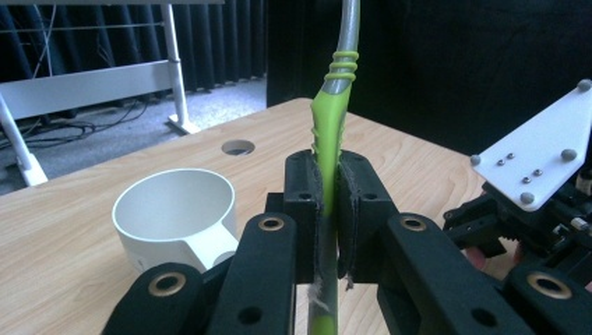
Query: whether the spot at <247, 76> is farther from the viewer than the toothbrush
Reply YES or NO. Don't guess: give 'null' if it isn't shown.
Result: YES
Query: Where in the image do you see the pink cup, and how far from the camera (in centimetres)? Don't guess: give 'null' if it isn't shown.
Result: null
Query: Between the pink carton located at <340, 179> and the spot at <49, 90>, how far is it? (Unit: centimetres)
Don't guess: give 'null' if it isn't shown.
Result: null
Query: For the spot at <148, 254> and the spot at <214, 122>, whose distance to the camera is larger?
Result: the spot at <214, 122>
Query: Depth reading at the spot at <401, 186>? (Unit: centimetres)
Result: 40 cm
